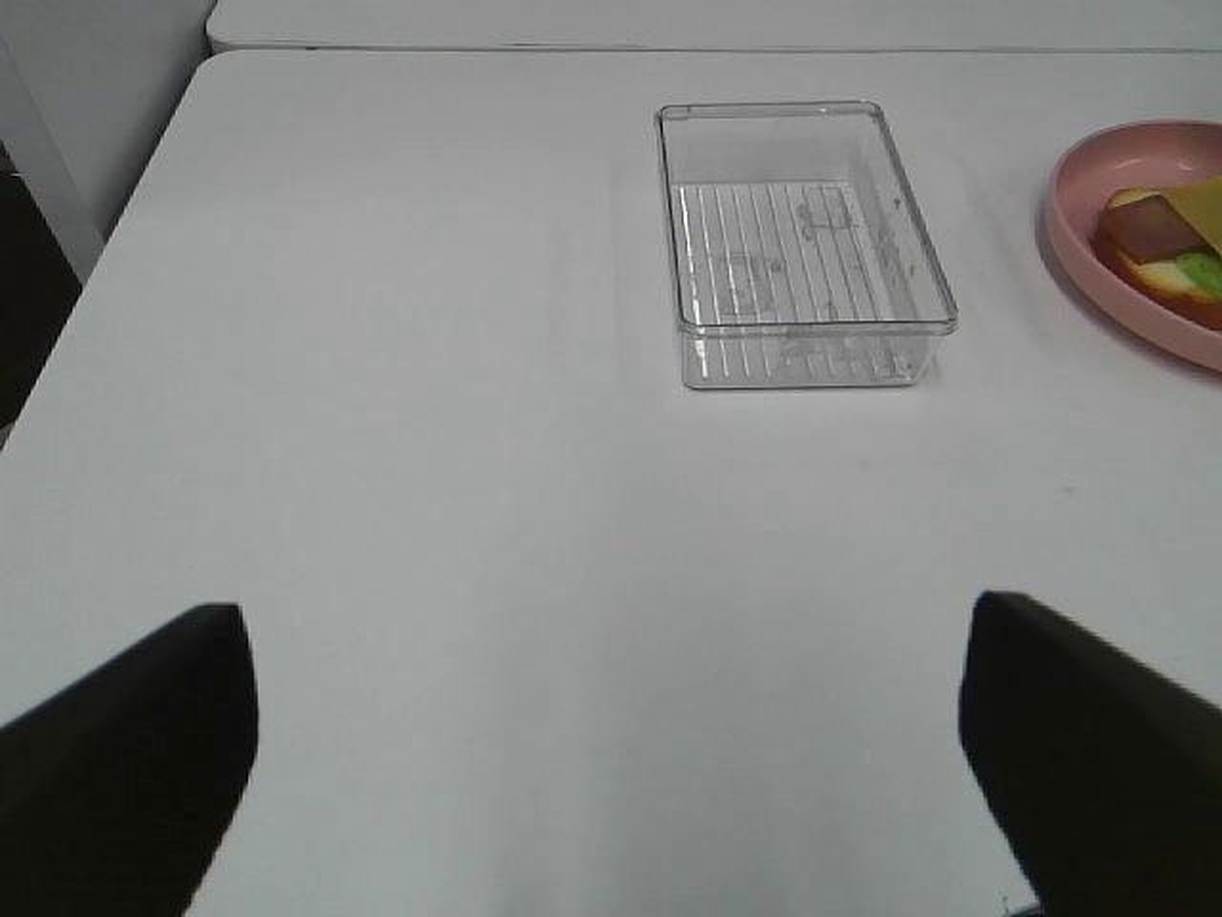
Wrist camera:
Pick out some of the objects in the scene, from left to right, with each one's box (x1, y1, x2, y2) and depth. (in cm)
1. clear plastic basket: [657, 101, 957, 388]; 54.9 cm
2. pink plate: [1044, 120, 1222, 373]; 58.2 cm

